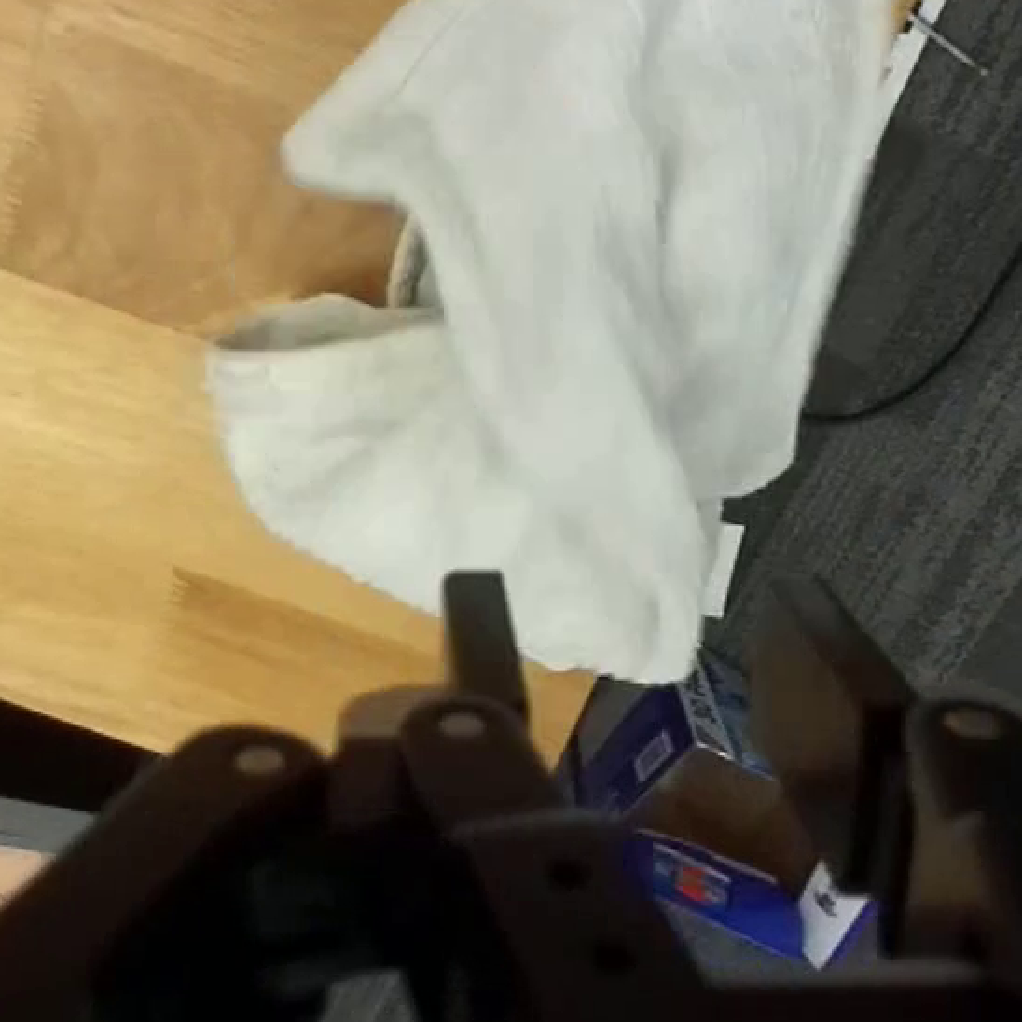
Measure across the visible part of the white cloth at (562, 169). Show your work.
Real span ≈ 15.0 cm
Endpoints: (331, 89), (840, 265)
Apparent span = √((840 - 331)² + (265 - 89)²) = 539 px
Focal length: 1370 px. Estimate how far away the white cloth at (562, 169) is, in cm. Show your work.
Distance from the camera = focal length × real span / apparent span = 1370 × 15.0 / 539 = 38.1 cm
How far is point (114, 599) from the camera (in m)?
0.466
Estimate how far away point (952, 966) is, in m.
0.101
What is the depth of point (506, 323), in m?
0.357
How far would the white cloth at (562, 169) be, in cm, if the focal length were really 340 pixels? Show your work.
Distance from the camera = focal length × real span / apparent span = 340 × 15.0 / 539 = 9.5 cm
